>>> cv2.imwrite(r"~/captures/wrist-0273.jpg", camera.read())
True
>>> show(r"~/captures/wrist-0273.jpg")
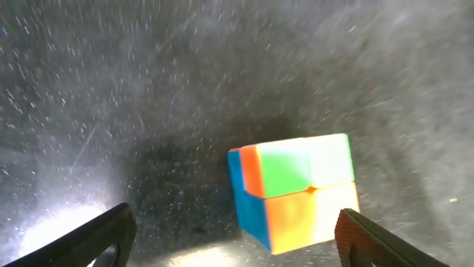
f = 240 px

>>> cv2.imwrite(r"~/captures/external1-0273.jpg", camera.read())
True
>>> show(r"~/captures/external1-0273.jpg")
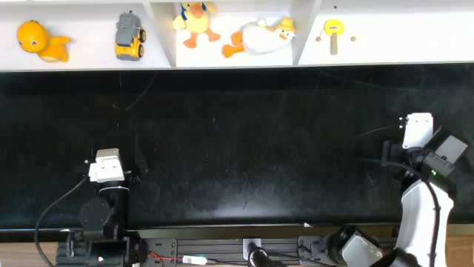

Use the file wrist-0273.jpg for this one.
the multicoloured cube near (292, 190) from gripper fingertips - 0.030 metres
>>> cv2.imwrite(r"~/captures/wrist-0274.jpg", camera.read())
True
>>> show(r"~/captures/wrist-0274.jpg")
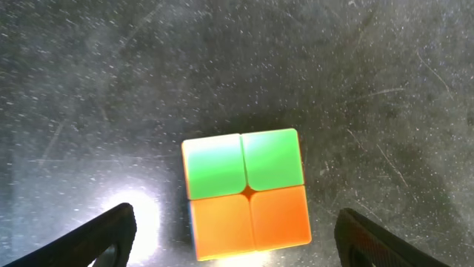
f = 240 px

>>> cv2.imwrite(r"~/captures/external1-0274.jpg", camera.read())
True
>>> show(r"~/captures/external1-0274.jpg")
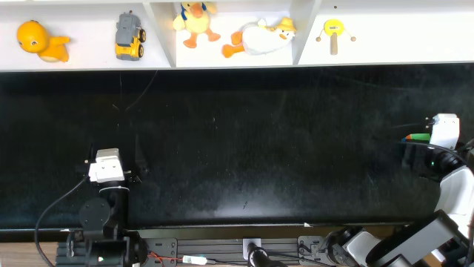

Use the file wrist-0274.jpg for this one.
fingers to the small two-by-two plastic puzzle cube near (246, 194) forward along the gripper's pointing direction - 0.005 metres
